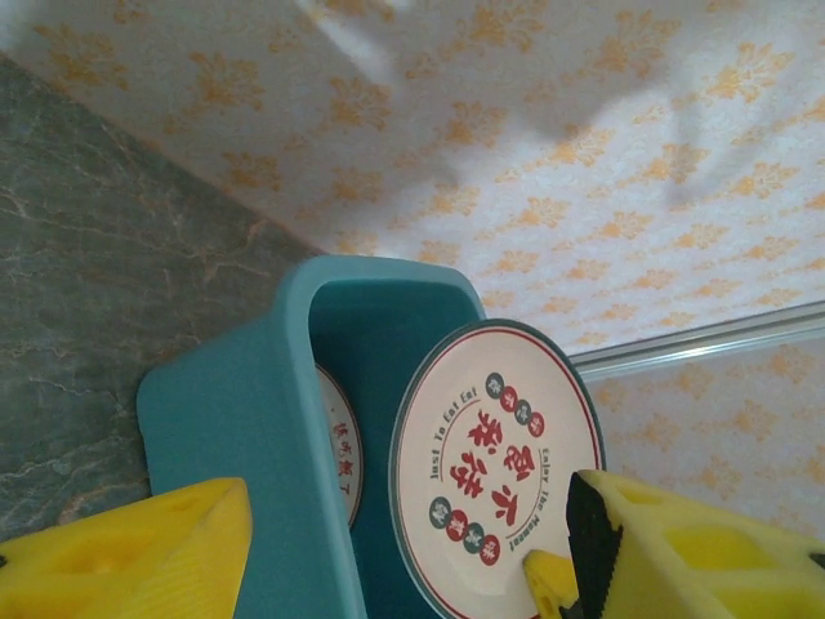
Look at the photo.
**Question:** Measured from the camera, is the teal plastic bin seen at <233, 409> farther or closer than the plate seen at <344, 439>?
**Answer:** Closer

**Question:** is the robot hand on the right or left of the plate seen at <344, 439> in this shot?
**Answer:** Right

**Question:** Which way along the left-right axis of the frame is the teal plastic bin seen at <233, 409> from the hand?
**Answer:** Left

